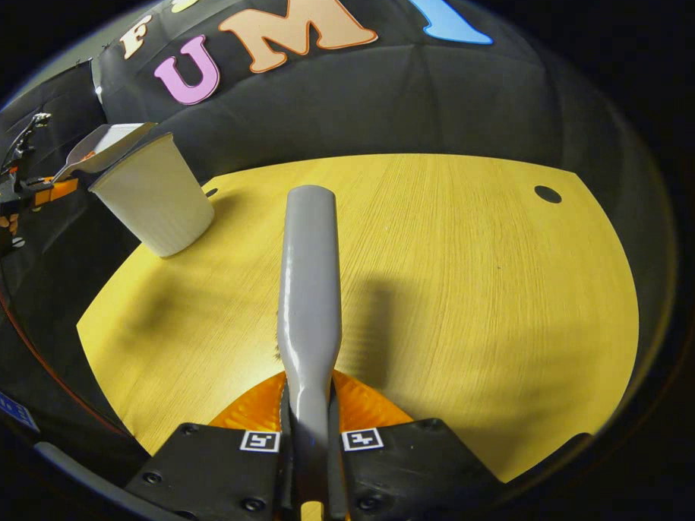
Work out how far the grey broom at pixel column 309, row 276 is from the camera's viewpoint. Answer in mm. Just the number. 115
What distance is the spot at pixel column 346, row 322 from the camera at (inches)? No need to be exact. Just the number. 8
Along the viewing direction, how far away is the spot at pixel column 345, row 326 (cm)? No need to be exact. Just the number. 20
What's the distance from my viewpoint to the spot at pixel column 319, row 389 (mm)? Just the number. 91
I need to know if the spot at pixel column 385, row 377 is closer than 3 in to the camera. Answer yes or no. No
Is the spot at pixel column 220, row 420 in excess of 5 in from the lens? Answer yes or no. No
